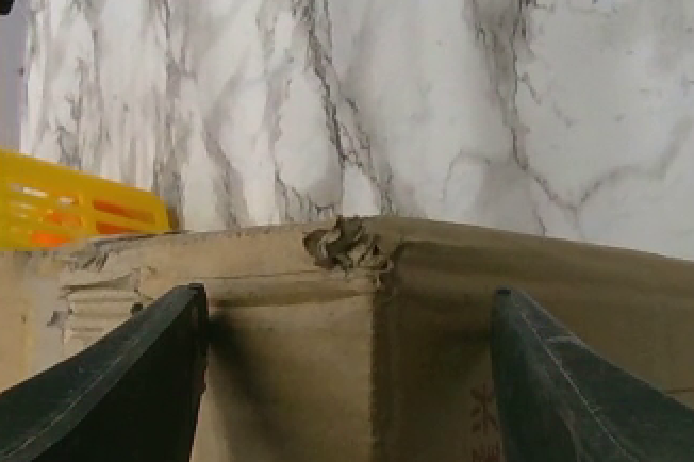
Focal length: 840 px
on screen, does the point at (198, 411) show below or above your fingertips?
below
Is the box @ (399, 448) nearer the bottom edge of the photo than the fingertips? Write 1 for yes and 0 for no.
1
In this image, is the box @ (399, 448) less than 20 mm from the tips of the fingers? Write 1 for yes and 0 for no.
0
